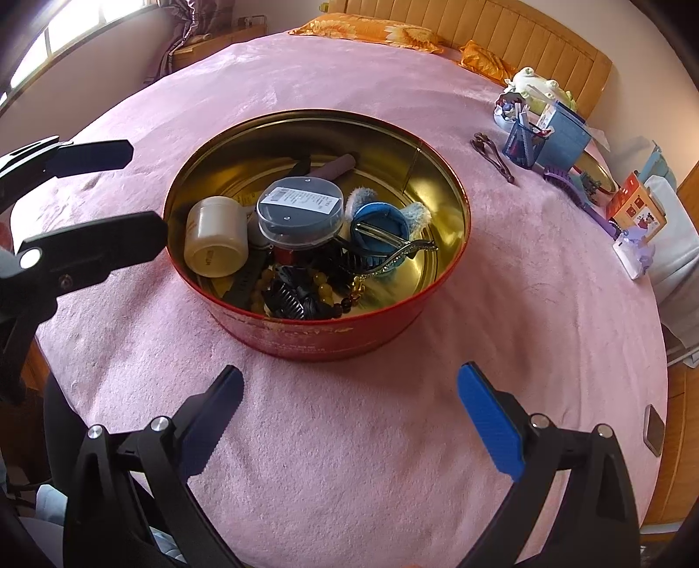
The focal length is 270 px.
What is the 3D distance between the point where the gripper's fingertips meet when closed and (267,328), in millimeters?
57

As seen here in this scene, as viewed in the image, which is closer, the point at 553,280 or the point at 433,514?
the point at 433,514

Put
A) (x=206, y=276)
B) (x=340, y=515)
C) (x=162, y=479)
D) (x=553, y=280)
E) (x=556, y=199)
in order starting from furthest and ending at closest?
(x=556, y=199) > (x=553, y=280) > (x=206, y=276) > (x=340, y=515) > (x=162, y=479)

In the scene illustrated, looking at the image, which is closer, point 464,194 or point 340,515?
point 340,515

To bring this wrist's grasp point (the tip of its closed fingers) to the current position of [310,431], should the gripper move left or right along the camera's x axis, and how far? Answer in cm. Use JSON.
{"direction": "left", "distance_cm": 3.3}

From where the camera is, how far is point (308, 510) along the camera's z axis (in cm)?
14.5

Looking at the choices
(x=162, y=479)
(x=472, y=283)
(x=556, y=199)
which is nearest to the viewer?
(x=162, y=479)

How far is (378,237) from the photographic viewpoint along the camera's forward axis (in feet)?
0.76

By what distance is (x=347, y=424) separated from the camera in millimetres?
185

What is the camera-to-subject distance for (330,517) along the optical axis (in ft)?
0.47

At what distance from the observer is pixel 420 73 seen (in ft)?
2.02

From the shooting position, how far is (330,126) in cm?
28.1

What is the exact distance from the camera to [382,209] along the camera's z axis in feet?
0.73

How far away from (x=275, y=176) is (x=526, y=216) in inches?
15.35

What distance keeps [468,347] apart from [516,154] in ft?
1.61

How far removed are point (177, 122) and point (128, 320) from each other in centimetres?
43.8

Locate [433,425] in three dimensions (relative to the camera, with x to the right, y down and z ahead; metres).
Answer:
(0.067, 0.112, 0.196)

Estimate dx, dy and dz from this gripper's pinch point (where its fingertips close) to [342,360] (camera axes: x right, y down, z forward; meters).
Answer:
(-0.010, 0.021, 0.086)

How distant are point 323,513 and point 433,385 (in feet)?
0.46

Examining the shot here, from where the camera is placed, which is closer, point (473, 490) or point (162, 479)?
point (162, 479)

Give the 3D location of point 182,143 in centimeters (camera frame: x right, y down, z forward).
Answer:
(-29.2, -25.1, 33.7)

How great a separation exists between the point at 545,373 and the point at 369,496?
23.5cm

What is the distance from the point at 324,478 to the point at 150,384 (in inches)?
6.38

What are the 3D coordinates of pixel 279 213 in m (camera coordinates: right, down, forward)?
(-0.059, -0.063, 0.204)

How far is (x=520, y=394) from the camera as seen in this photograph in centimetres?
22.5

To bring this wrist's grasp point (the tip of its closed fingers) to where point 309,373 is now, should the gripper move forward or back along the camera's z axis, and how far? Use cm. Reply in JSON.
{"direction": "forward", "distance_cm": 7.6}

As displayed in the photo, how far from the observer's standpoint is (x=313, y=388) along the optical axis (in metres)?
0.20
